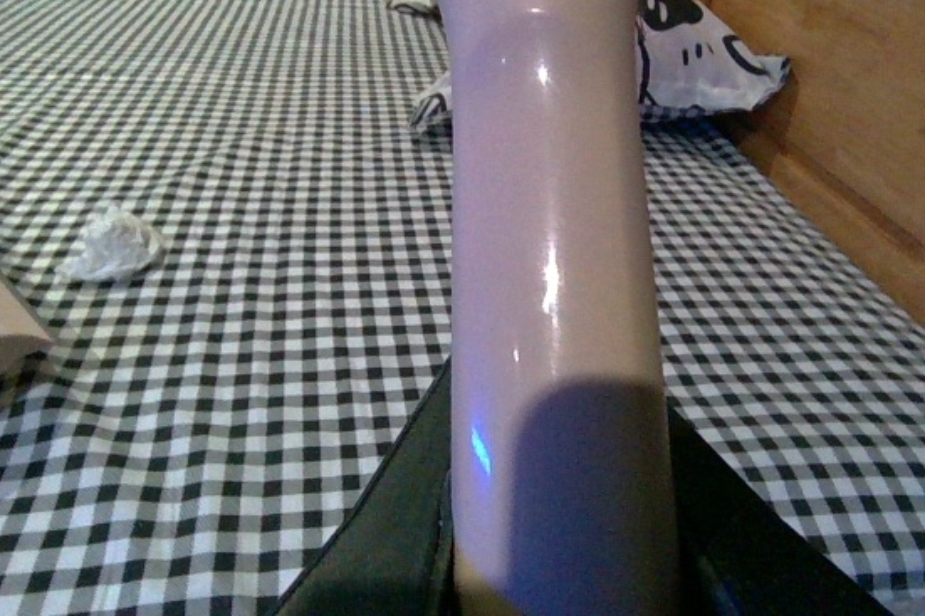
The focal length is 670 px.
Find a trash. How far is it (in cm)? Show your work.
Position in the image: (120, 245)
Edge pixels: (97, 281), (137, 216)
Size in the image = sqrt((137 - 97)**2 + (281 - 216)**2) = 76 px
True size ~ 6.0 cm
Depth = focal length * true size / size in the image = 670 * 6.0 / 76 = 52.9 cm
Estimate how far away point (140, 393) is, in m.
0.41
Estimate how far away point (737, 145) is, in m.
0.84
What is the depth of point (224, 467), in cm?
37.1
